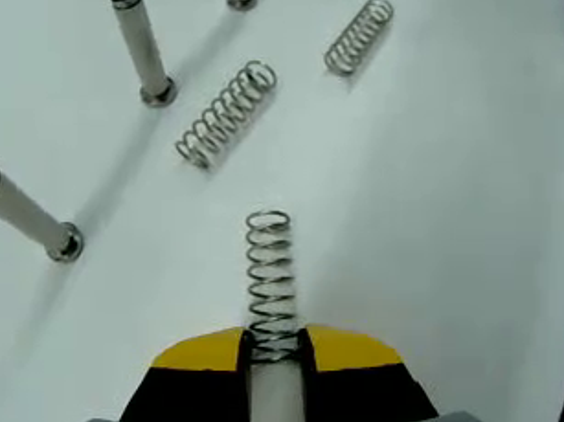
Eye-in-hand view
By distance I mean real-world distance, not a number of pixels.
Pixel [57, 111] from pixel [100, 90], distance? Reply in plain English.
In the real scene, pixel [57, 111] and pixel [100, 90] are separated by 24 mm, point to point.

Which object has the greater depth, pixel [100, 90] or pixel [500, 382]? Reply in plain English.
Between pixel [500, 382] and pixel [100, 90], the one that lies farther from the camera is pixel [100, 90].

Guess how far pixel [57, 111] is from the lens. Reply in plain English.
The z-distance from the camera to pixel [57, 111] is 166 mm.

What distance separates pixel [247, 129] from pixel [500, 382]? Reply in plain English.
The vector from pixel [247, 129] to pixel [500, 382] has a length of 150 mm.

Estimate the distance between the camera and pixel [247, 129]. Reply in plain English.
Pixel [247, 129] sits 164 mm from the camera.

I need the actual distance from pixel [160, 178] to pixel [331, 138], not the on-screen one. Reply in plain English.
The distance separating pixel [160, 178] and pixel [331, 138] is roughly 74 mm.

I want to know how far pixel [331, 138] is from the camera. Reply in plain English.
From the lens, pixel [331, 138] is about 164 mm away.

